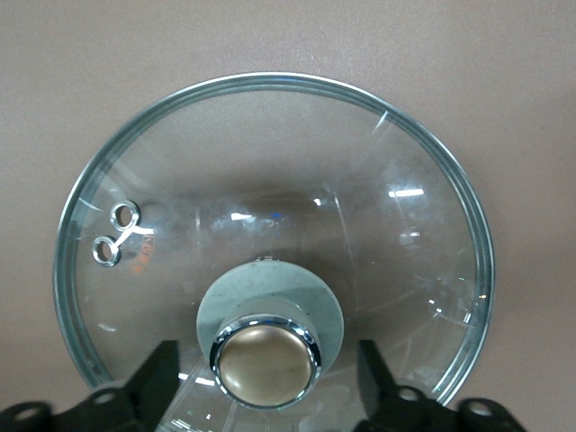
Roughly how far is the lid located at (405,180) from pixel (183,418) in the actual scene in centimetres? Reply in plain English.
Just about 19.6 cm.
What is the distance between pixel (427,17) and pixel (476,353), measured point to point in centimetres? Reply in plain English.
Estimated: 18.4 cm.
I'd like the distance from the camera to the lid located at (405,180). [centimetres] Reply in plain English.
I'd say 18.5 cm.
